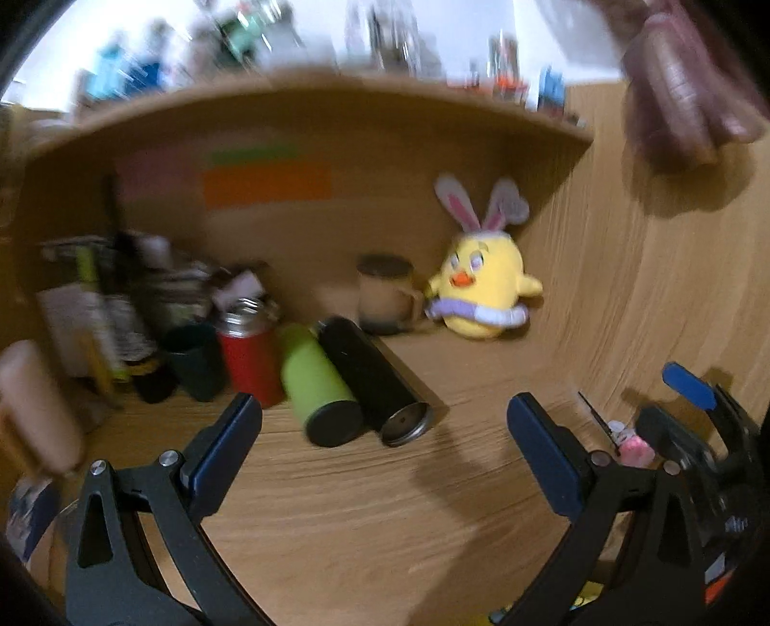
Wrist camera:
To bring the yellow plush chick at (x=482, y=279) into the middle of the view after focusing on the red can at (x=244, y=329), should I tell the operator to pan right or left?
right
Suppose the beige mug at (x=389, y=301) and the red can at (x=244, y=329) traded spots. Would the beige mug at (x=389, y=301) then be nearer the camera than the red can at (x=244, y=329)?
yes
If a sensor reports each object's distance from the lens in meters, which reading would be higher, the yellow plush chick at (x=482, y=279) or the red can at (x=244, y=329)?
the yellow plush chick
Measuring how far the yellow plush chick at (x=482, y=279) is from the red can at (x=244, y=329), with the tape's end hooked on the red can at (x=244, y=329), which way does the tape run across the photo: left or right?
right
